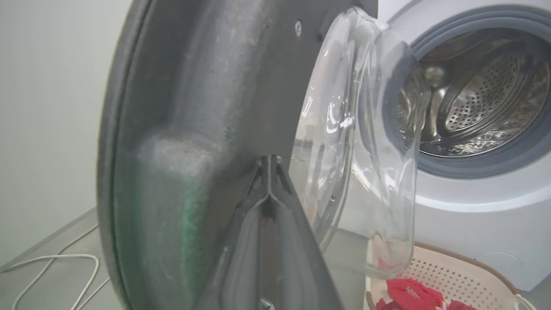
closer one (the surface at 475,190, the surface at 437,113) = surface at 475,190
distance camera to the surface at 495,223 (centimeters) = 46
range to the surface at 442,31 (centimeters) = 37
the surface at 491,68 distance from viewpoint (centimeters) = 62
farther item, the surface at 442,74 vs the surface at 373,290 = surface at 442,74
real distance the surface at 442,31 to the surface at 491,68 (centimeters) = 45
